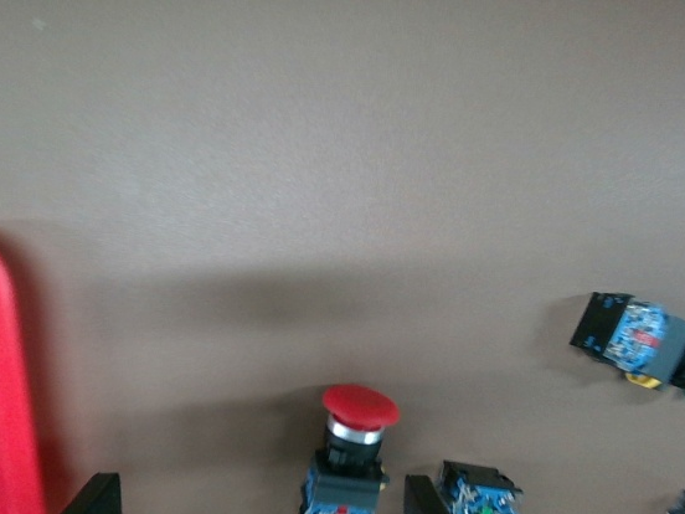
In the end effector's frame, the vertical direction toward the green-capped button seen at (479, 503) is down.
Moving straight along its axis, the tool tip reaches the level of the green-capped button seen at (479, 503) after 0.08 meters.
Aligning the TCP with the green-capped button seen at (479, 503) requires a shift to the right.
